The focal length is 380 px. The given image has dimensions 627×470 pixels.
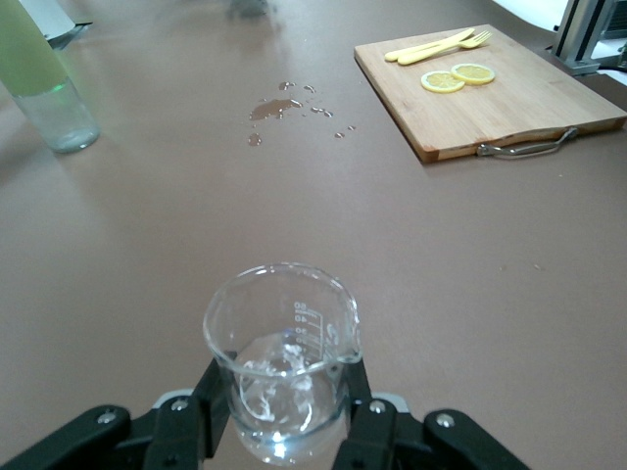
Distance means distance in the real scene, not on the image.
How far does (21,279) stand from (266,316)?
307mm

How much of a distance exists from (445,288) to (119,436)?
0.847ft

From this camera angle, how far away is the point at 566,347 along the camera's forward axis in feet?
0.86

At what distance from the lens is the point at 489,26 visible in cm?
63.8

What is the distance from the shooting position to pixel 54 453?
94 millimetres

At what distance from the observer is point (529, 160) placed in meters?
0.41

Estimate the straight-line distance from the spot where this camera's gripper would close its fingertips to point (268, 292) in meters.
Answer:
0.06

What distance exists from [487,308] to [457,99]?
30.2 cm

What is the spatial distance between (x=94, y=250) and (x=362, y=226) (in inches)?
10.67

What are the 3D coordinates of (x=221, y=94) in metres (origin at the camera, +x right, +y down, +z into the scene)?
(-0.149, -0.226, 0.600)

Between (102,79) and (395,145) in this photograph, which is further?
(102,79)

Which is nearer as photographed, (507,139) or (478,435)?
(478,435)

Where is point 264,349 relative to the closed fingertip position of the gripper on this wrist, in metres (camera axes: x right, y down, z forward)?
(-0.015, -0.004, 0.023)

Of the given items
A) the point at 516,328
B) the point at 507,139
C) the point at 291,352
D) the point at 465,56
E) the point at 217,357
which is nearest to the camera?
the point at 217,357

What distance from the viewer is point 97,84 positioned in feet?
2.24

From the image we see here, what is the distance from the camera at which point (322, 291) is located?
20.9cm

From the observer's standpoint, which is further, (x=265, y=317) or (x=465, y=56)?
(x=465, y=56)

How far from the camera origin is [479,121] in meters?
0.44

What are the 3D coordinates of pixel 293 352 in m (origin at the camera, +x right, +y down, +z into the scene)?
(-0.011, 0.056, 0.185)

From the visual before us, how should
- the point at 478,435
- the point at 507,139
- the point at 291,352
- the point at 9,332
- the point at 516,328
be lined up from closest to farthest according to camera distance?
1. the point at 478,435
2. the point at 291,352
3. the point at 516,328
4. the point at 9,332
5. the point at 507,139

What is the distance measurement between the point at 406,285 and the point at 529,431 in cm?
12.8

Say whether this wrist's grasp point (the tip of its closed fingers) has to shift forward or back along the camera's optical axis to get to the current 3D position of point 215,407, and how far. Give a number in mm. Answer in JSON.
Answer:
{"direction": "back", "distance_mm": 38}

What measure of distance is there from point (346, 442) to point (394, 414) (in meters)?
0.02

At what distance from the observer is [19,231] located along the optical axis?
41.5 cm

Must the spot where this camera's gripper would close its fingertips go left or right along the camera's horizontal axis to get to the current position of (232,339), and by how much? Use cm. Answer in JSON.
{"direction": "left", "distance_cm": 3.1}

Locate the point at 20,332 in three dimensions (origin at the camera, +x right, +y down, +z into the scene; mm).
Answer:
(-251, 81, 319)

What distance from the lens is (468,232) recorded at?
0.34m
